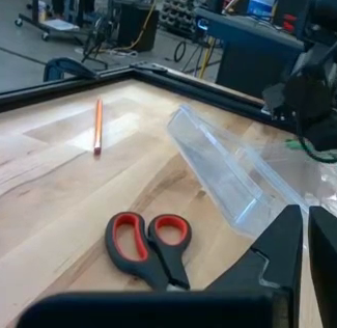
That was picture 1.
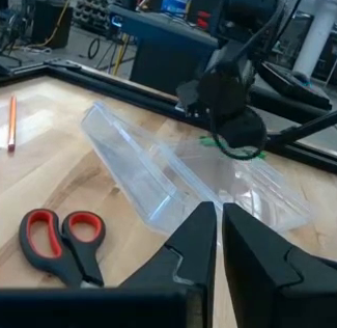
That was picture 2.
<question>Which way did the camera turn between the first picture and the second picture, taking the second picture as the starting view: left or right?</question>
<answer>left</answer>
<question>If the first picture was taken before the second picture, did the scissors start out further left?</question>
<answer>no</answer>
